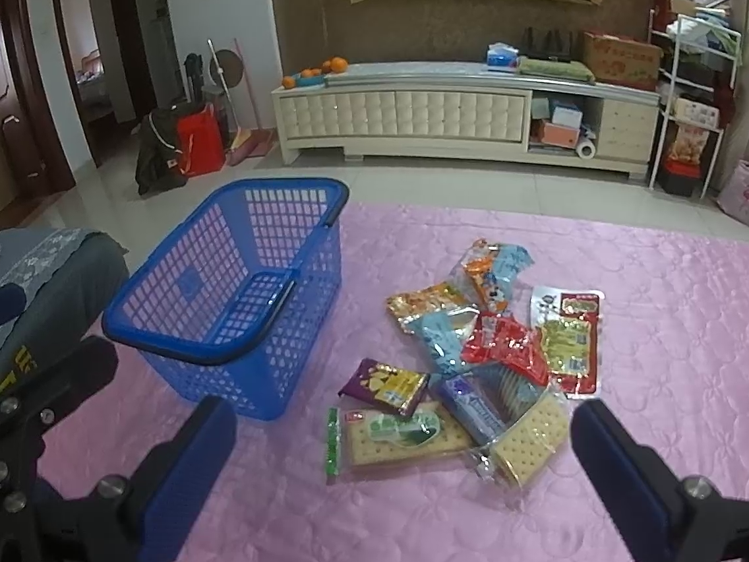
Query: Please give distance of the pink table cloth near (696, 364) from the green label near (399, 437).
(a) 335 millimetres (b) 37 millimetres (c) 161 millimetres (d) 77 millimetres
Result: a
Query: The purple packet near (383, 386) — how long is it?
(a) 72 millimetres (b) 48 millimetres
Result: a
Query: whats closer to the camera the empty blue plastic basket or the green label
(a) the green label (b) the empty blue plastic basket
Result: a
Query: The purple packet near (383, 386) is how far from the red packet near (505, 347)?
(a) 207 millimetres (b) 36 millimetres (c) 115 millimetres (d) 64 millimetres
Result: c
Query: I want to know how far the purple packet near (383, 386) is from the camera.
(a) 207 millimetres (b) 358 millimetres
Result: b
